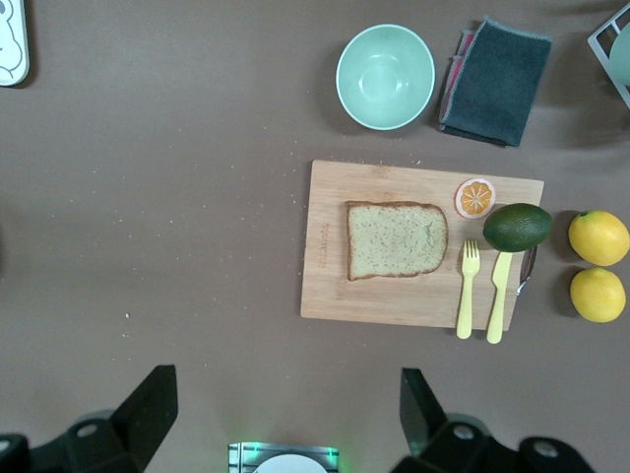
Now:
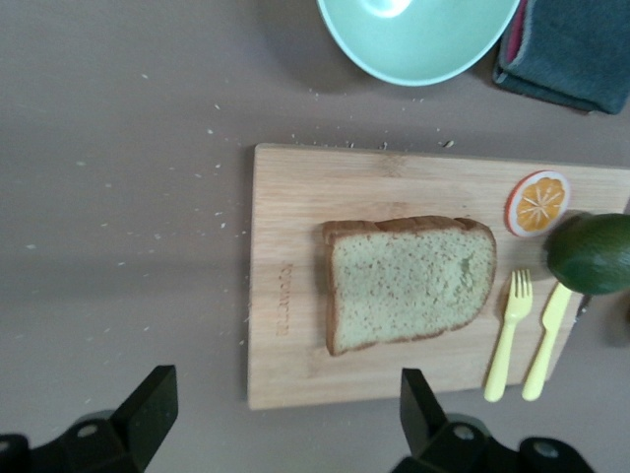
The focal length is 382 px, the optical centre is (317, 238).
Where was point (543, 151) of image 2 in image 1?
[478, 168]
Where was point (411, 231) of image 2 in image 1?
[392, 206]
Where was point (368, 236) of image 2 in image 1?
[368, 207]
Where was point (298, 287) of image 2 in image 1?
[332, 238]
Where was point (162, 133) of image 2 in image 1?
[270, 153]
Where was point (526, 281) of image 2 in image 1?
[474, 247]
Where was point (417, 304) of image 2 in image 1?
[399, 252]
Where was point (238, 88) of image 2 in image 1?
[306, 133]
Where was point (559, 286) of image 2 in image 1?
[500, 254]
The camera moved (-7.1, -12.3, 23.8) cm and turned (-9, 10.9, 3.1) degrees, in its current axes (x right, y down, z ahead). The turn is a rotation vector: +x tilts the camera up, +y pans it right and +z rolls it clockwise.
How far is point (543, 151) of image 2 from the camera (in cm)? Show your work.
In image 1: (478, 168)
Lens distortion: small
Corrected for the turn = (478, 168) rotated by (9, -10.9, -3.1) degrees = (397, 103)
Parallax in x = 397 − 543 = -146 px
Pixels from centre = 397 − 317 = 80 px
Depth = (focal length × move right − pixels from centre × move ahead) / parallax = (382 × (-7.1) − 80 × 23.8) / (-146) = (-2712.2 − 1904) / (-146) = -4616.2 / (-146) = 31.6 cm
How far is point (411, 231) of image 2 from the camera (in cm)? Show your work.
In image 1: (392, 206)
Lens distortion: small
Corrected for the turn = (392, 206) rotated by (9, -10.9, -3.1) degrees = (316, 143)
Parallax in x = 316 − 411 = -95 px
Pixels from centre = 316 − 317 = -1 px
Depth = (focal length × move right − pixels from centre × move ahead) / parallax = (382 × (-7.1) − (-1) × 23.8) / (-95) = (-2712.2 − (-23.8)) / (-95) = -2688.4 / (-95) = 28.3 cm
